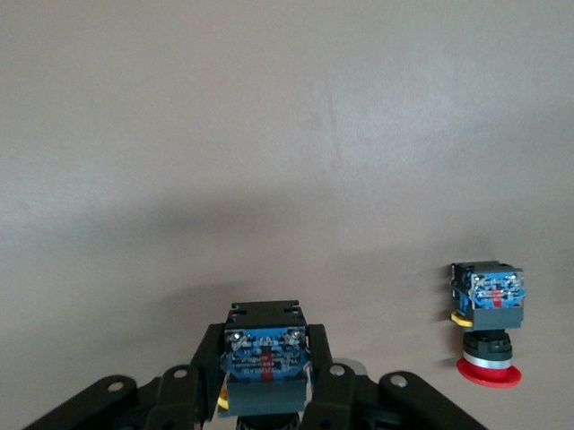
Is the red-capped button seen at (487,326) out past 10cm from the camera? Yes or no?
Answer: yes
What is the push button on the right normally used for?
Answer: Stopping a machine in an emergency
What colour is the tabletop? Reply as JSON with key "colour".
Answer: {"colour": "grey"}
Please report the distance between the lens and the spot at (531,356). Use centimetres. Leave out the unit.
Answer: 25.3
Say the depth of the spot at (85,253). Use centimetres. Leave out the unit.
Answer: 24.4
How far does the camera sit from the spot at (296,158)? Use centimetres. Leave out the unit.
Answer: 23.5
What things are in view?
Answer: A black gripper holding a switch with a blue, see-through part, and a similar switch with a red cap, on a plain grey surface.
